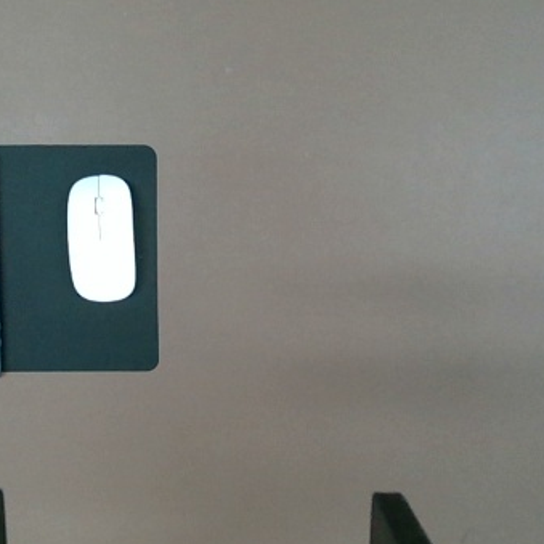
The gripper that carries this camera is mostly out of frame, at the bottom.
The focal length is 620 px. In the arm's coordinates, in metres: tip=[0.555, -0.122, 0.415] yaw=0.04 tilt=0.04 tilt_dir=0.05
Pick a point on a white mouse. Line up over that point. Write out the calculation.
White mouse: pixel (101, 246)
Spot straight below the gripper: (200, 317)
Error right in the picture ~ -0.086 m
Error up in the picture ~ 0.068 m
Picture right, in the arm's axes = (cos(yaw), sin(yaw)) = (cos(0.04), sin(0.04)) = (0.999, 0.040)
Picture up, in the arm's axes = (-sin(yaw), cos(yaw)) = (-0.040, 0.999)
Move = error right * picture right + error up * picture up = -0.086 * (0.999, 0.040) + 0.068 * (-0.040, 0.999) = (-0.089, 0.064) m
New position = tip + move = (0.555, -0.122) + (-0.089, 0.064) = (0.466, -0.058) m
Distance to move = sqrt((-0.089)**2 + 0.064**2) = 0.110 m
Lined up to begin with (within 0.02 m)? 0.110 >= 0.02, so no
